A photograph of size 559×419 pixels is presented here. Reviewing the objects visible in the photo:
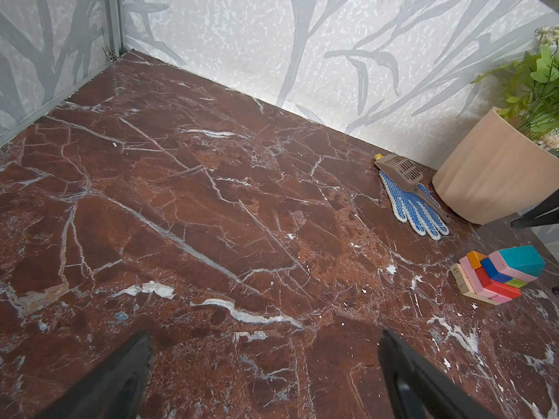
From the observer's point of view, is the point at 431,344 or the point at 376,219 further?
the point at 376,219

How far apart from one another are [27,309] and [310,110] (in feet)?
2.039

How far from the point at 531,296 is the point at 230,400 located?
2.001ft

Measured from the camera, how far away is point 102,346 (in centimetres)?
19.1

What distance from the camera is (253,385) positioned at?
21.9 centimetres

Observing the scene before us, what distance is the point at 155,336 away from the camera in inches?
8.29

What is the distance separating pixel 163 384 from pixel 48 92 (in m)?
0.481

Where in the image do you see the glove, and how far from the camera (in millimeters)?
(413, 207), 520 millimeters

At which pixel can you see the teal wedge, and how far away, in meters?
[520,259], 0.377 meters

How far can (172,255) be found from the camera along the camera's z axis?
0.856ft

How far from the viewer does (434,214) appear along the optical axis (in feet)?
1.752

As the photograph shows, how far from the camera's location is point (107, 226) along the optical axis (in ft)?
0.823

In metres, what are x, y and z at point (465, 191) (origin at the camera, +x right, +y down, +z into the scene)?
(0.409, -0.038, 0.548)

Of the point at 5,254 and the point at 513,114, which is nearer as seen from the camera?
the point at 5,254

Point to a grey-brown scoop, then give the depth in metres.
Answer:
(399, 169), 0.552 metres

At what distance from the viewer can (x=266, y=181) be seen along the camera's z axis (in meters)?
0.397

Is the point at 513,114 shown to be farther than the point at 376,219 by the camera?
Yes

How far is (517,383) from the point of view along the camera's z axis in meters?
0.344

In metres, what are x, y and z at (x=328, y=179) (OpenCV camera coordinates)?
(0.096, -0.055, 0.471)

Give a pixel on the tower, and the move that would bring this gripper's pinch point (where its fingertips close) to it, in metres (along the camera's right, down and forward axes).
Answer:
(495, 278), offset (0.343, 0.050, 0.296)

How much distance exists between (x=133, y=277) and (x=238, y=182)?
0.194 metres

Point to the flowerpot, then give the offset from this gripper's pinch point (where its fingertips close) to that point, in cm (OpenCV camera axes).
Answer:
[497, 174], offset (43.8, -11.7, 40.2)
